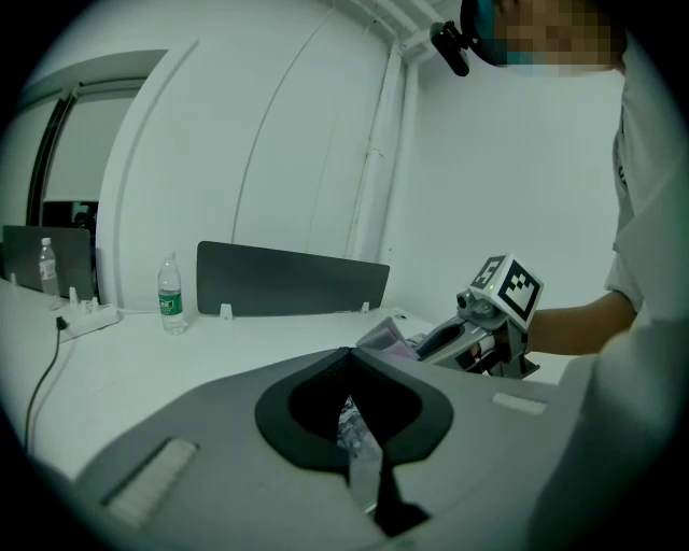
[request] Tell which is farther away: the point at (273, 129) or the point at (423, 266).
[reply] point at (423, 266)
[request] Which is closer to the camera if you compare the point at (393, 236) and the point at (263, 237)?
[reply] point at (263, 237)
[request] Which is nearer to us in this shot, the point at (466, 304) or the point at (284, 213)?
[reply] point at (466, 304)
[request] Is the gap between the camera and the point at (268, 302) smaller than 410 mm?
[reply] No.
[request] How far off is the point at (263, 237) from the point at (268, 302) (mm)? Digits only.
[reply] 256
